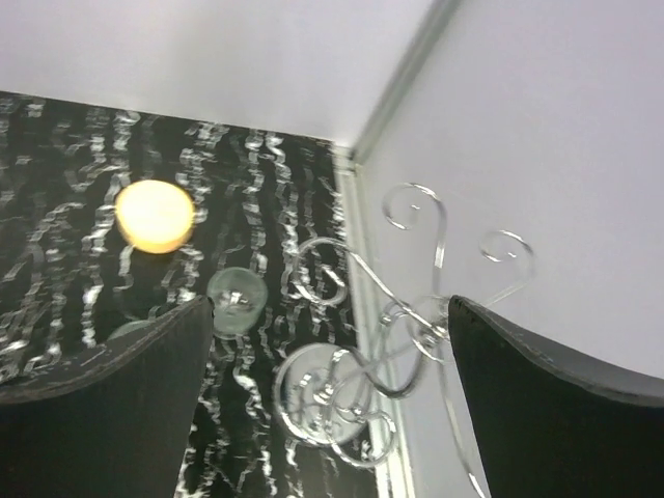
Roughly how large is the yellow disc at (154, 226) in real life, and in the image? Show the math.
Physical size ≈ 11.1 cm
Endpoints: (154, 181), (154, 252)
Size in pixels = 252 - 181 = 71 px
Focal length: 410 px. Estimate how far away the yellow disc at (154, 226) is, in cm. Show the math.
Distance from the camera = focal length * physical size / size in pixels = 410 * 11.1 / 71 = 64.1 cm
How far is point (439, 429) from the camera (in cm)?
56.6
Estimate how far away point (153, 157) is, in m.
0.680
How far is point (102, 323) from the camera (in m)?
0.540
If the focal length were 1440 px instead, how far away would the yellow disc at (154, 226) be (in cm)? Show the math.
Distance from the camera = focal length * physical size / size in pixels = 1440 * 11.1 / 71 = 225.1 cm
